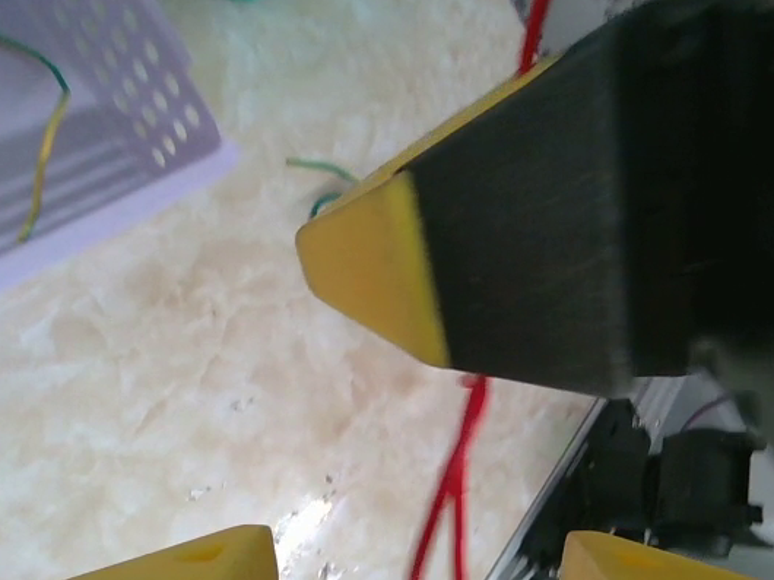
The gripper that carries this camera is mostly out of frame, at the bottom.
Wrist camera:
Where is the lilac basket located at <138, 142> left-right relative to the gripper fingers, and how far?
Answer: Left: 5.6 inches.
wrist view, how much up or down to line the jaws with the lilac basket located at <138, 142>?
Answer: Up: 1.5 inches.
How far ahead of the fingertips, in the direction they point, is the lilac basket located at <138, 142>?
Answer: 9.2 inches.
